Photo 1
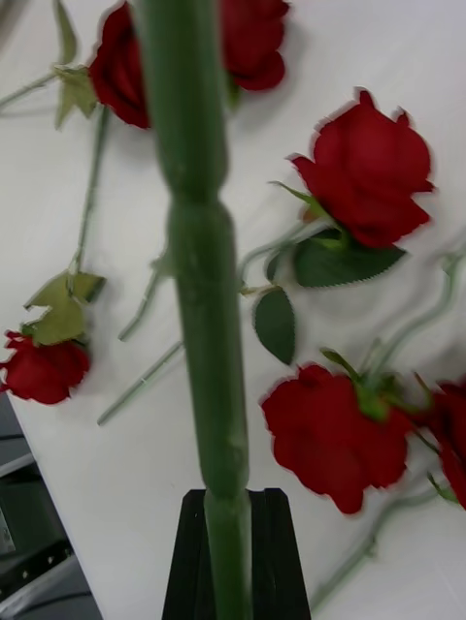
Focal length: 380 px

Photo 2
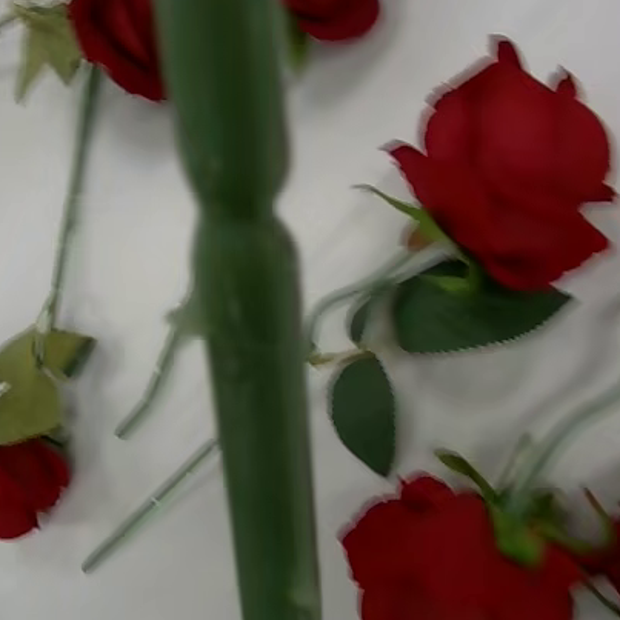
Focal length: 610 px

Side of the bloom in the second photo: right.
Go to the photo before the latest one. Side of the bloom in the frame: right.
